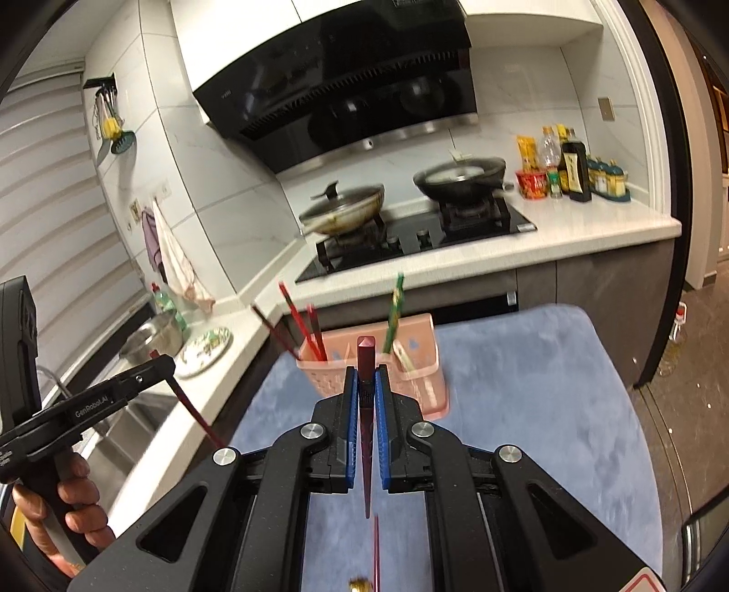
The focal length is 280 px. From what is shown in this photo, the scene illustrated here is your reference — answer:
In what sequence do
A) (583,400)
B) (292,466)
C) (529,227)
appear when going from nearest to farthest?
(292,466), (583,400), (529,227)

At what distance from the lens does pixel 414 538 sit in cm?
24.3

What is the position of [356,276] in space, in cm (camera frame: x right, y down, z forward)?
(-2.6, -8.1, 77.1)

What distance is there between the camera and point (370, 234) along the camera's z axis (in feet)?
3.23

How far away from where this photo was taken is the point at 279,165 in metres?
1.05

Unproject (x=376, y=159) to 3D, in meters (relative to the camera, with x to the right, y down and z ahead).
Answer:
(0.042, -0.612, 1.069)

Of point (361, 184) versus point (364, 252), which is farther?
point (361, 184)

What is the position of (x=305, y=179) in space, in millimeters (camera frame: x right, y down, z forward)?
(-273, -572, 1163)

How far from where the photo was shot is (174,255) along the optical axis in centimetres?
74.1

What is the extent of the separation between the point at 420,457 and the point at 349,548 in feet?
1.04

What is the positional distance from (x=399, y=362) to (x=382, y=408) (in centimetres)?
27.8

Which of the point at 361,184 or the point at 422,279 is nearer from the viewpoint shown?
the point at 422,279

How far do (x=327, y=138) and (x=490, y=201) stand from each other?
25.71 inches

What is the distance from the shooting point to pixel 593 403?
285 millimetres

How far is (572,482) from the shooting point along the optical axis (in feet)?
0.71

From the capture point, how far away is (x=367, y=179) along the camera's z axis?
1126mm

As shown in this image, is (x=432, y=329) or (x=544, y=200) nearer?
(x=432, y=329)

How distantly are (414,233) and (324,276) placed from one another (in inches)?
12.80

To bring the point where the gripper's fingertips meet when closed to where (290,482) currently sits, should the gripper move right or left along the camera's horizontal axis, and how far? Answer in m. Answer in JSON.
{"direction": "left", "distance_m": 0.019}

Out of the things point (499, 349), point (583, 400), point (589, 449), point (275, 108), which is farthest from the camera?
point (275, 108)

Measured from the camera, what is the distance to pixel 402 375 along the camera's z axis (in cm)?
34.2

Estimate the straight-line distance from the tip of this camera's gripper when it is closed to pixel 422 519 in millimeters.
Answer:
265

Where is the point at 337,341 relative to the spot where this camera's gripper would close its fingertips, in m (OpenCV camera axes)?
(-0.044, 0.015, 0.281)

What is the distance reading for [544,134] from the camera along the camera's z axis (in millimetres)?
800

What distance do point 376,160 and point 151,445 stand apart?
1.22 metres

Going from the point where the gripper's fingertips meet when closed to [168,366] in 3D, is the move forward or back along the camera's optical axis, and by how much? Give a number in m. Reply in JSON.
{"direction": "forward", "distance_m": 0.046}

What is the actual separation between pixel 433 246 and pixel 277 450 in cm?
76.0
